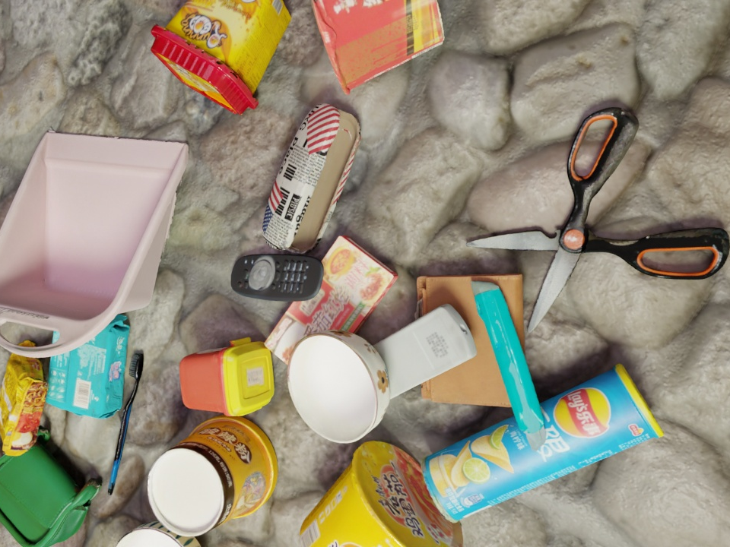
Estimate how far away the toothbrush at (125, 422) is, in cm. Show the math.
Opposite edges: (140, 350), (110, 495)
Real size parallel to the image plane ≈ 18.5 cm
Size in the image = √((140 - 110)² + (495 - 350)²) = 148 px
Focal length ≈ 700 px
Distance from the camera = focal length × real size / size in the image = 700 × 18.5 / 148 = 87.5 cm
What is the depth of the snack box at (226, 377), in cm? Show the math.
Opposite edges: (179, 377), (274, 377)
Real size parallel to the image plane ≈ 10.5 cm
Size in the image = 274 - 179 = 95 px
Distance from the camera = focal length × real size / size in the image = 700 × 10.5 / 95 = 77.4 cm
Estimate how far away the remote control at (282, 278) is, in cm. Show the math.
Opposite edges: (231, 273), (322, 280)
Real size parallel to the image plane ≈ 10.1 cm
Size in the image = √((322 - 231)² + (280 - 273)²) = 91 px
Distance from the camera = focal length × real size / size in the image = 700 × 10.1 / 91 = 77.7 cm
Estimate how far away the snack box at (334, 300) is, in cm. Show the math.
Opposite edges: (364, 249), (284, 363)
Real size parallel to the image plane ≈ 15.2 cm
Size in the image = √((364 - 284)² + (363 - 249)²) = 139 px
Distance from the camera = focal length × real size / size in the image = 700 × 15.2 / 139 = 76.5 cm
